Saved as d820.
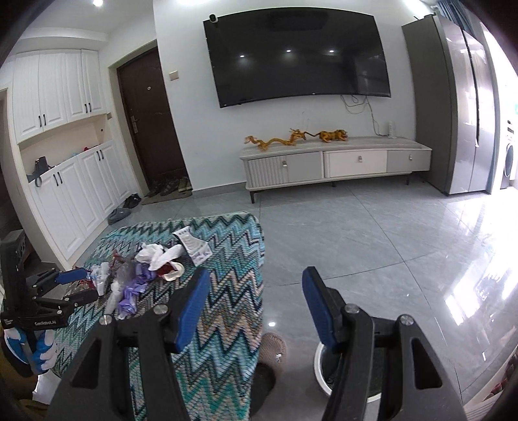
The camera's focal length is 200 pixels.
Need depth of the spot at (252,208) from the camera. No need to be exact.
~1.6m.
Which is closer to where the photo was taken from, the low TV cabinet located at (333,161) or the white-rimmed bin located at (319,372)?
The white-rimmed bin.
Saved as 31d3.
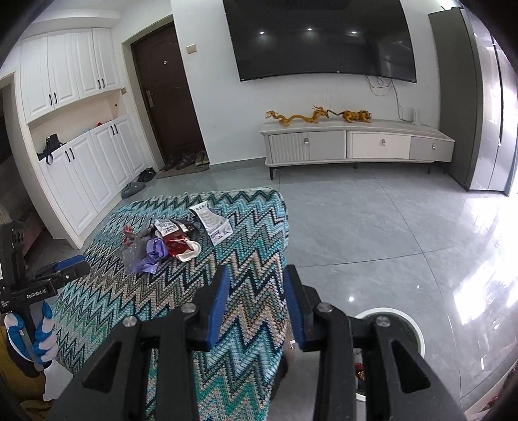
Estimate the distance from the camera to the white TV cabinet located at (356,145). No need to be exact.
~1.3m.
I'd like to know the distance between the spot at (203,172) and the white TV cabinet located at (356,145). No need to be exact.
~1.5m.
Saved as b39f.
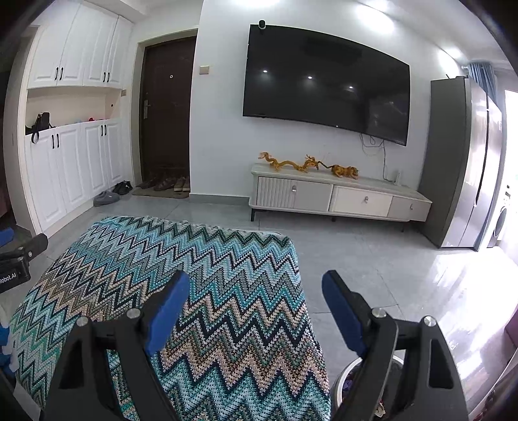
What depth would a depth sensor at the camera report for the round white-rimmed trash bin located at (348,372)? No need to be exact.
~0.3m.
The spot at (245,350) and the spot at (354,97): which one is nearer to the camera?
The spot at (245,350).
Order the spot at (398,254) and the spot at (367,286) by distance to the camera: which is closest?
The spot at (367,286).
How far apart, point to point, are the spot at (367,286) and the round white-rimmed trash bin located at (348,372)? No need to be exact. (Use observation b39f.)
~0.7m.
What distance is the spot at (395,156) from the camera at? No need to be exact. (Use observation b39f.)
~1.6m.
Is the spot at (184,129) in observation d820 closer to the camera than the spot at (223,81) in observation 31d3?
No.
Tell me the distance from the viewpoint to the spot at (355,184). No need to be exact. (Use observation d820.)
~1.6m.
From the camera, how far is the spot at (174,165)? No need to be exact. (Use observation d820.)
~2.4m.
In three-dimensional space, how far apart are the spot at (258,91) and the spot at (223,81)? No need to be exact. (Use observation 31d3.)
~0.3m.
